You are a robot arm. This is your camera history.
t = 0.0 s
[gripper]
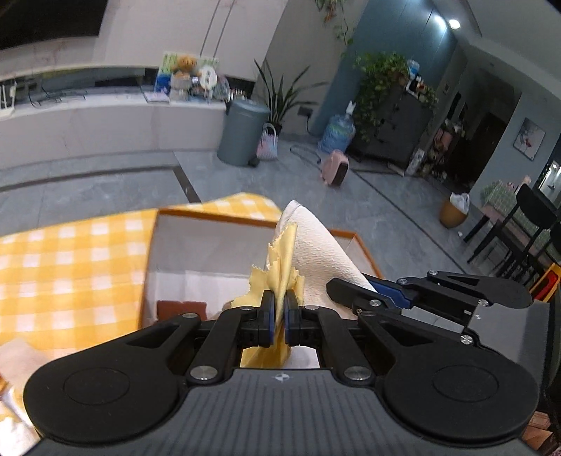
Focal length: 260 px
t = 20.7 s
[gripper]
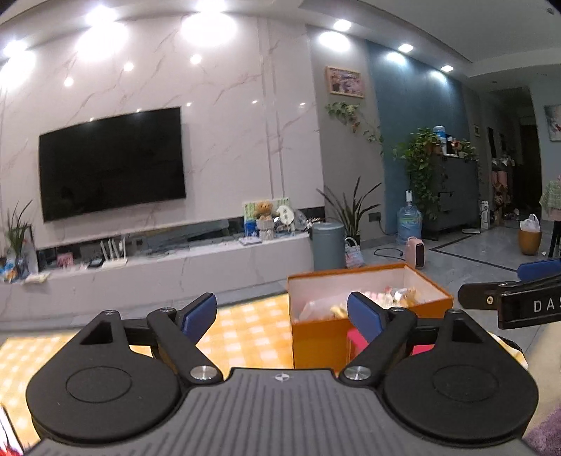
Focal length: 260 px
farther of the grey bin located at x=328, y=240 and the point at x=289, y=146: point at x=289, y=146
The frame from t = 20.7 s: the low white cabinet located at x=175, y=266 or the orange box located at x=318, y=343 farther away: low white cabinet
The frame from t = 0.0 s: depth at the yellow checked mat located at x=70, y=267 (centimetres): 28
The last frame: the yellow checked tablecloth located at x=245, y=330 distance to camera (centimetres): 57
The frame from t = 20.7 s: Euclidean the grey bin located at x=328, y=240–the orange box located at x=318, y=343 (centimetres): 148
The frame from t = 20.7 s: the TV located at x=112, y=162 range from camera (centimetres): 153
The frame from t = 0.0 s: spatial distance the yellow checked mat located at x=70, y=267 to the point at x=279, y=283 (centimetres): 34
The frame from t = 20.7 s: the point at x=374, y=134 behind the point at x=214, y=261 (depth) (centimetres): 66
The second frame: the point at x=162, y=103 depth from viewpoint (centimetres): 168
